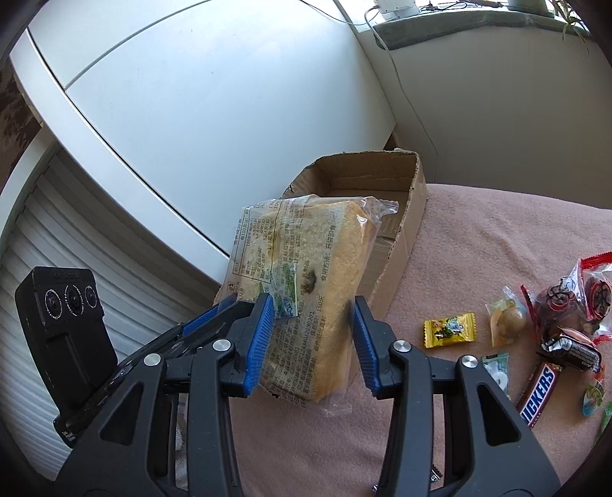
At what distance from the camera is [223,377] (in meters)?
0.063

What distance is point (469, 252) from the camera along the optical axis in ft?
0.641

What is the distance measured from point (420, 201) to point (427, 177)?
0.596 meters

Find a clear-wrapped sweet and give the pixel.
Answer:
(507,319)

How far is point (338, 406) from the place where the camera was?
0.569 ft

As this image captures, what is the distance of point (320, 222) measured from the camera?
4.51 inches

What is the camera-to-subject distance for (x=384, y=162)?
266mm

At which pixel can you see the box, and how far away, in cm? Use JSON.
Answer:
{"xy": [406, 229], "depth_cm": 19.8}

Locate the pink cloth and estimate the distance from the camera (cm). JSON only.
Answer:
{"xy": [478, 237], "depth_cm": 19.7}

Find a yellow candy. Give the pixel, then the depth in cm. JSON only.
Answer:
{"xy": [450, 329], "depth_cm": 16.1}

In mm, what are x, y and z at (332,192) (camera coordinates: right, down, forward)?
(39, -76, 356)

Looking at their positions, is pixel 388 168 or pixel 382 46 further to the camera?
pixel 382 46

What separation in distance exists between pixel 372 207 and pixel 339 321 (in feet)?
0.194

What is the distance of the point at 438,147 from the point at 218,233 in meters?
0.651

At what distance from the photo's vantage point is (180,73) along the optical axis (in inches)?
8.49

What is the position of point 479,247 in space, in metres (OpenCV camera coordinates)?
(0.173, 0.005, 0.192)

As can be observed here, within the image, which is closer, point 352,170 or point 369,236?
point 369,236

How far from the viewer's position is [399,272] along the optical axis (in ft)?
0.675

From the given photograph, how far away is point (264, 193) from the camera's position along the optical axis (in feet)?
1.157

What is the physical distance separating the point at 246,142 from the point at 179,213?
0.140 metres

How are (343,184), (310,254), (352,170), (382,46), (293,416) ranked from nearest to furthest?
(310,254) → (293,416) → (352,170) → (343,184) → (382,46)
